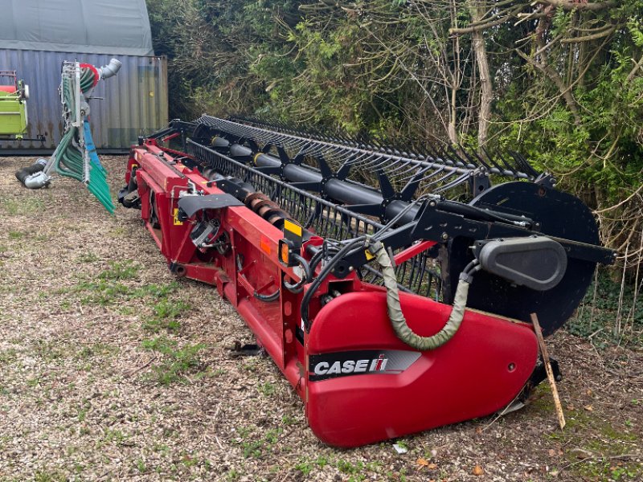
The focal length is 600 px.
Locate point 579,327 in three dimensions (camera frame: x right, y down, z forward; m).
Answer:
(1.73, 0.58, 4.00)

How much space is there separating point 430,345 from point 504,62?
450 centimetres

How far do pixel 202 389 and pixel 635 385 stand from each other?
7.70ft

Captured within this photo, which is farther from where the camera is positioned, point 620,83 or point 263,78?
point 263,78

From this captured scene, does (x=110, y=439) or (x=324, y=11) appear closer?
(x=110, y=439)

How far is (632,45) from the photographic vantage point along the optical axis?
413 cm

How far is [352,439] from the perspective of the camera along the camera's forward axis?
2.56 meters

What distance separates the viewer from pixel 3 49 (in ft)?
38.7

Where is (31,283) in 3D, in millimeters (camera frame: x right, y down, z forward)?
(-2252, 334, 4625)

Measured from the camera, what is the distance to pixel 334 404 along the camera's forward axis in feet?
8.15

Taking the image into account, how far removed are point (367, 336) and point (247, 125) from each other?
220 inches

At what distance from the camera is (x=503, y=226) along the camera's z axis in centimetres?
263

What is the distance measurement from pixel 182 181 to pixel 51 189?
482 centimetres

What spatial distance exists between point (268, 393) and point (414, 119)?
5.31 metres

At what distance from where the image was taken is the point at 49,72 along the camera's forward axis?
12125mm

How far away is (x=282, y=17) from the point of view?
10.3 metres

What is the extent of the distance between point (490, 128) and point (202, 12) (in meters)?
9.30

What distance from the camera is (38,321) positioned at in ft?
12.9

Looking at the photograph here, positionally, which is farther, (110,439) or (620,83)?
(620,83)

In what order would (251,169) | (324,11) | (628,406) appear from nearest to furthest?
(628,406), (251,169), (324,11)

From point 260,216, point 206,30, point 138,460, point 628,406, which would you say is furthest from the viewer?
point 206,30

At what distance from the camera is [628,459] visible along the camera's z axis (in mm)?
2533

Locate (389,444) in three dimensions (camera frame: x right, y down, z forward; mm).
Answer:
(298, 895, 2615)
